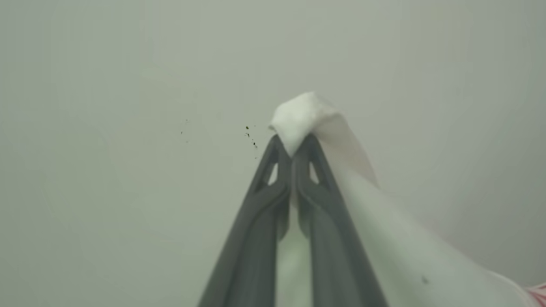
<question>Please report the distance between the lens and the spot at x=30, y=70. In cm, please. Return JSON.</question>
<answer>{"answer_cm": 43.7}</answer>
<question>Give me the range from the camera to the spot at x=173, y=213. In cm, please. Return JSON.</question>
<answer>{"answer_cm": 46.5}</answer>
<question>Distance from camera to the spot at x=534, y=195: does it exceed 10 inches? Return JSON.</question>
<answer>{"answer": true}</answer>
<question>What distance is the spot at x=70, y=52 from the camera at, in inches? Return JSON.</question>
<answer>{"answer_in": 17.3}</answer>
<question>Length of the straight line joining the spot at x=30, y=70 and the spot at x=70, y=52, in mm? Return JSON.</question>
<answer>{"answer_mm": 56}</answer>
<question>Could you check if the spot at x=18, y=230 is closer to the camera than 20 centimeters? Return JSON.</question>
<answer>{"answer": false}</answer>
